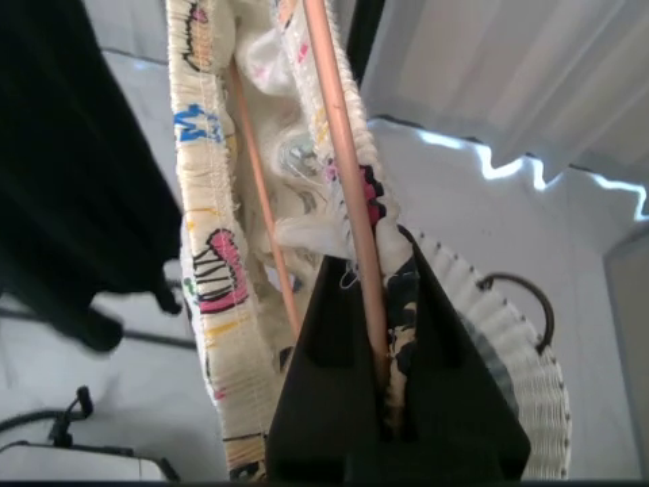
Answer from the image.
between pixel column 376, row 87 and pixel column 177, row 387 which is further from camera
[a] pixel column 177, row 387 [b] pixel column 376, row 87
b
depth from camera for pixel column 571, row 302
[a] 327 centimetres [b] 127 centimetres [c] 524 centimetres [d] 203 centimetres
b
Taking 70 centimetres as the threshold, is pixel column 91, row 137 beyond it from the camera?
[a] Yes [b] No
b
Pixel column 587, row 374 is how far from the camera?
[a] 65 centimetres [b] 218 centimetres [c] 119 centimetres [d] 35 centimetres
c
